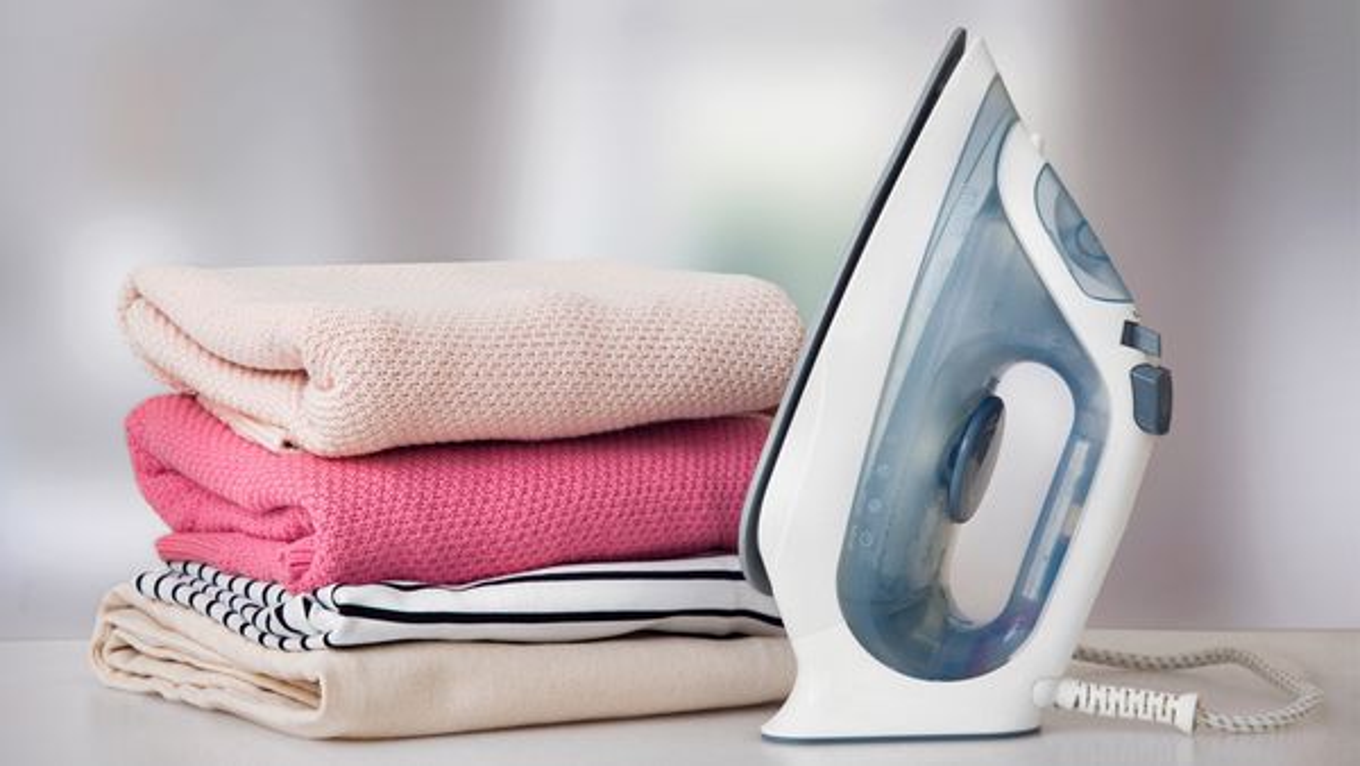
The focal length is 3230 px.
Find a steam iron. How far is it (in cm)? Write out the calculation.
Location: (939, 431)
Edges: (891, 730), (987, 50)
Span in pixels = sqrt((987 - 891)**2 + (730 - 50)**2) = 687 px
Physical span ~ 28.2 cm
Distance = focal length * physical span / span in pixels = 3230 * 28.2 / 687 = 132.6 cm
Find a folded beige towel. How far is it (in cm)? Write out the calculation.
Location: (425, 674)
Edges: (91, 660), (792, 681)
Span in pixels = sqrt((792 - 91)**2 + (681 - 660)**2) = 701 px
Physical span ~ 29.6 cm
Distance = focal length * physical span / span in pixels = 3230 * 29.6 / 701 = 136.4 cm
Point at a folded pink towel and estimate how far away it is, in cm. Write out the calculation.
Location: (461, 350)
Edges: (134, 350), (794, 350)
Span in pixels = 794 - 134 = 660 px
Physical span ~ 28.1 cm
Distance = focal length * physical span / span in pixels = 3230 * 28.1 / 660 = 137.5 cm
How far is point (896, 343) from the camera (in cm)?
131.5
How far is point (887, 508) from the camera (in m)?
1.327
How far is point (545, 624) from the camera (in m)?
1.358
